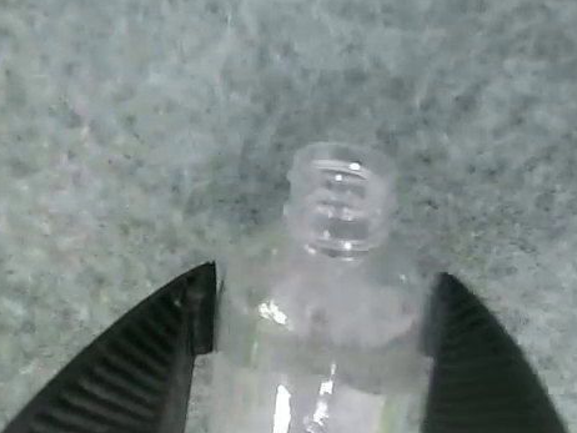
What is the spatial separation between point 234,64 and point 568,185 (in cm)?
7.5

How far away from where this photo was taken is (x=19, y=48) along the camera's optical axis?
0.112m

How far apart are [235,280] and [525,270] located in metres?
0.067

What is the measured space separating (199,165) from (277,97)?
23 millimetres

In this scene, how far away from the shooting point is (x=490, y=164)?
12.0 cm

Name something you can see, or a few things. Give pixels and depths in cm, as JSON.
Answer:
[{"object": "open bottle", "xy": [339, 207], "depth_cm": 11.7}]

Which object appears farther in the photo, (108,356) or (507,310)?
(507,310)

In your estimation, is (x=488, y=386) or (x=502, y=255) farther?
(x=502, y=255)

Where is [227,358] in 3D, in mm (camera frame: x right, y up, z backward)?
(-14, -34, -135)

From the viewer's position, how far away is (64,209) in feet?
0.422

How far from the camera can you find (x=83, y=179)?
125mm

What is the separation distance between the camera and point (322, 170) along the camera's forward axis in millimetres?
118

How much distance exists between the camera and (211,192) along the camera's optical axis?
0.411 ft

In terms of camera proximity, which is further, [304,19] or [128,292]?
[128,292]

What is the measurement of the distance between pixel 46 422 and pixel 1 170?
6.2 cm

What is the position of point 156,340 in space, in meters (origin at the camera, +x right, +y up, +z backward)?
(-0.025, -0.023, -0.107)

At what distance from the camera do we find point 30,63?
0.113 metres

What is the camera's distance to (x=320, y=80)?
0.112 m
